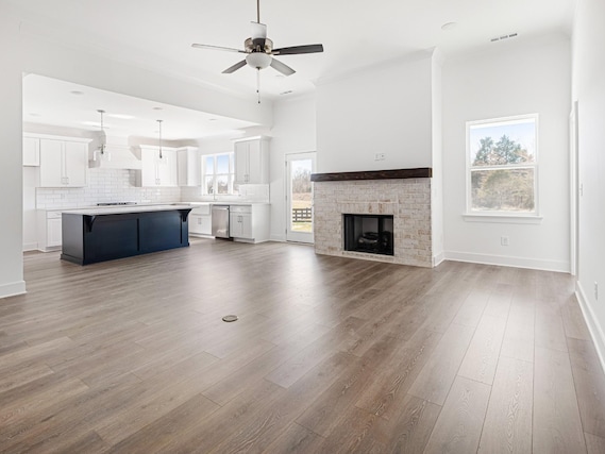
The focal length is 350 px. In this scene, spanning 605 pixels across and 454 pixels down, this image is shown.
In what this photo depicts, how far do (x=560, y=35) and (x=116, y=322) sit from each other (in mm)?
6481

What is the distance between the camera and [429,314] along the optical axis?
3.38 meters

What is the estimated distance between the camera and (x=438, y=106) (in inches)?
228

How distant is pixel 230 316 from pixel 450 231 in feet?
13.9

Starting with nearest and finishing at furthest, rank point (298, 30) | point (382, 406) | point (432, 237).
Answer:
1. point (382, 406)
2. point (298, 30)
3. point (432, 237)

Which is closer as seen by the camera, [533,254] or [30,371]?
[30,371]

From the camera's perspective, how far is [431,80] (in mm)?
5433

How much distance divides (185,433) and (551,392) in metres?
2.00

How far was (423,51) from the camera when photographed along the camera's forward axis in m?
5.37

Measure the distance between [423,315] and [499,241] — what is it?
9.82 feet

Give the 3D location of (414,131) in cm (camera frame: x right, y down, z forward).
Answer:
(173, -149, 560)

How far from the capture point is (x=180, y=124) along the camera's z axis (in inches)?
306

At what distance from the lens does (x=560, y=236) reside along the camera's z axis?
5143 mm

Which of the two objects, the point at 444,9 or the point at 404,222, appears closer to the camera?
the point at 444,9

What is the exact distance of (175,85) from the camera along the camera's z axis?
597 centimetres

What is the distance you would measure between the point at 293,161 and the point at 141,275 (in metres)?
4.36

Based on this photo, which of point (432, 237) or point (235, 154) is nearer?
point (432, 237)

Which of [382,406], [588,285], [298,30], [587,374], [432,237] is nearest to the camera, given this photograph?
[382,406]

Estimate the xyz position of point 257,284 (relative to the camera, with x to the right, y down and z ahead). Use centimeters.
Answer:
(-57, 73, 447)

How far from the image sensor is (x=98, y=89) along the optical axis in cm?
499

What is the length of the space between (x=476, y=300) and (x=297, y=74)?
4770mm

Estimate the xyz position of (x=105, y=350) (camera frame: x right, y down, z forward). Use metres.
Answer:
(-1.44, 0.90, 2.54)

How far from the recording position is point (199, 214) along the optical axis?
9447mm
